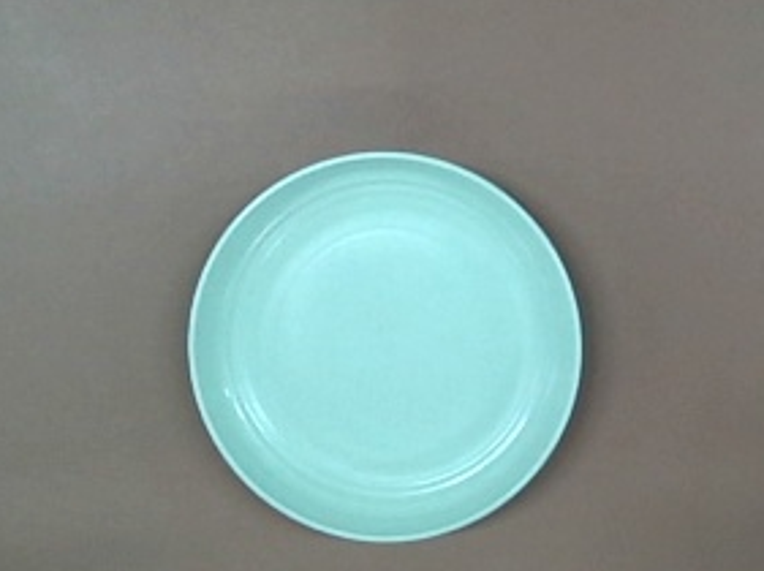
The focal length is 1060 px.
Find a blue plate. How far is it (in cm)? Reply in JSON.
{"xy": [387, 349], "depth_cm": 55.2}
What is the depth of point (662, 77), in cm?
54.8
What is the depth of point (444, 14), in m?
0.547
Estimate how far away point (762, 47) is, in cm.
54.6
